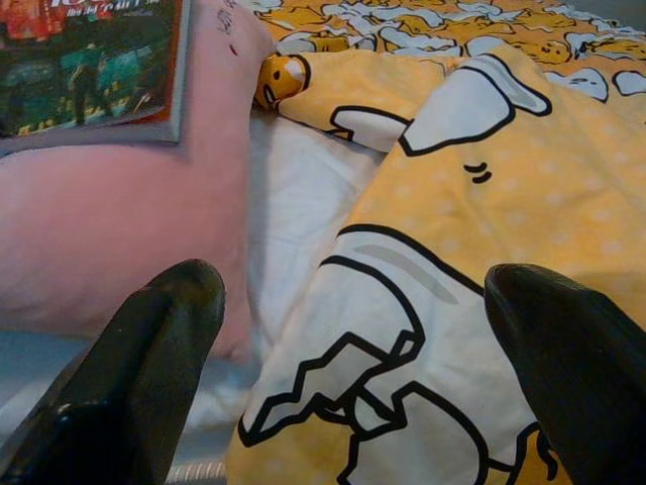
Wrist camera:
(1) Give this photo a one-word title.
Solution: Bed
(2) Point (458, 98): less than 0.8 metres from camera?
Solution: Yes
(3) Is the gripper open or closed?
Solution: The gripper is open.
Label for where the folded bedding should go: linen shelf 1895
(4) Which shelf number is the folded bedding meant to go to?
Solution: Linen shelf 1895
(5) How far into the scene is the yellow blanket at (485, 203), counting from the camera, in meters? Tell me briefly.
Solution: The camera sees the yellow blanket at (485, 203) at a depth of 0.280 metres.
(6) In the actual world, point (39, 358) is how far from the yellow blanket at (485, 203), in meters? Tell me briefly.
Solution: Point (39, 358) and the yellow blanket at (485, 203) are 0.301 metres apart.
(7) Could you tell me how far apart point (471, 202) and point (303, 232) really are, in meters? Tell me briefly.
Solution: Measured point to point, point (471, 202) and point (303, 232) are 0.121 metres apart.
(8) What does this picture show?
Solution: A black two-fingered gripper is over a bed with yellow cartoon-print bedding, a pink pillow and a book lying on the pillow.
